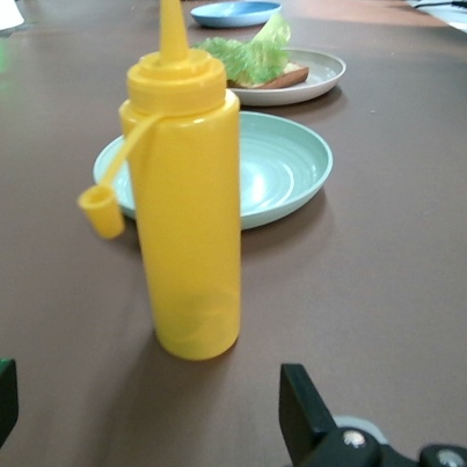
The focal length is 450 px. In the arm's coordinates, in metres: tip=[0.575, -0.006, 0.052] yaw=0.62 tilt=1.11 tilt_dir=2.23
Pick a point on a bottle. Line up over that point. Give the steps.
Bottle: pixel (177, 111)
Where the gripper would land: (170, 455)
Error right in the image ≈ 0.018 m
Error up in the image ≈ 0.049 m
Image right, in the arm's axes = (cos(yaw), sin(yaw)) = (cos(0.62), sin(0.62)) = (0.814, 0.581)
Image up, in the arm's axes = (-sin(yaw), cos(yaw)) = (-0.581, 0.814)
Move = error right * image right + error up * image up = 0.018 * (0.814, 0.581) + 0.049 * (-0.581, 0.814) = (-0.014, 0.050) m
Goal = tip + move = (0.575, -0.006) + (-0.014, 0.050) = (0.561, 0.044) m
Distance to move = sqrt((-0.014)^2 + 0.050^2) = 0.052 m
Lined up already (within 0.02 m)? 0.052 >= 0.02, so no
